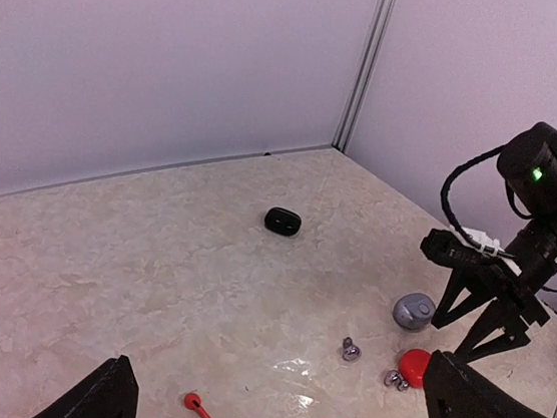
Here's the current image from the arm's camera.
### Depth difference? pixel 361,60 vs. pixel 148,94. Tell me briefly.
Roughly 27.5 centimetres.

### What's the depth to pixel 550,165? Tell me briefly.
Close to 23.9 centimetres.

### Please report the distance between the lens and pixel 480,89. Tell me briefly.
Estimated at 63.5 centimetres.

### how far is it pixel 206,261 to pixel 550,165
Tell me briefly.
It comes to 39.6 centimetres.

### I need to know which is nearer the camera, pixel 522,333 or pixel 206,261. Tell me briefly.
It's pixel 522,333.

